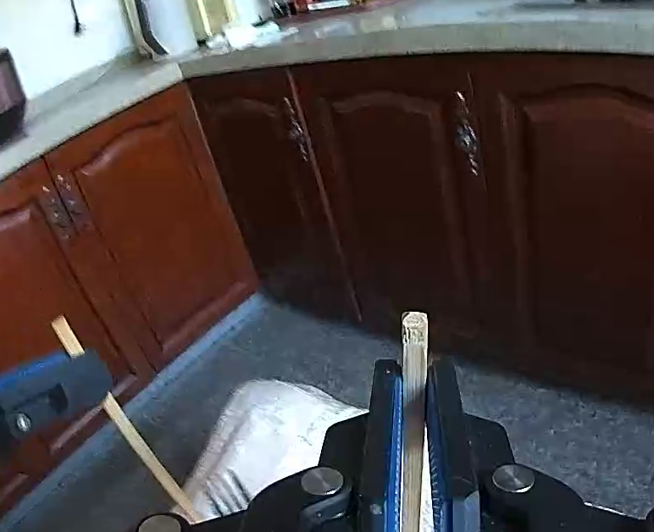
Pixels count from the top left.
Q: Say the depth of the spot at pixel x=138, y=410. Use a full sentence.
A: The spot at pixel x=138, y=410 has a depth from the camera of 138.0 cm.
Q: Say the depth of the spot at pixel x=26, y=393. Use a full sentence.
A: The spot at pixel x=26, y=393 has a depth from the camera of 15.1 cm.
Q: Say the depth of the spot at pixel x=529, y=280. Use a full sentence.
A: The spot at pixel x=529, y=280 has a depth from the camera of 93.5 cm.
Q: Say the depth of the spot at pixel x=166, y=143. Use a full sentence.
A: The spot at pixel x=166, y=143 has a depth from the camera of 123.9 cm.
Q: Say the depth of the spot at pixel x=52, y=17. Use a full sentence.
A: The spot at pixel x=52, y=17 has a depth from the camera of 132.2 cm.
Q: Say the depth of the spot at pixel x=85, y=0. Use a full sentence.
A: The spot at pixel x=85, y=0 has a depth from the camera of 138.6 cm.
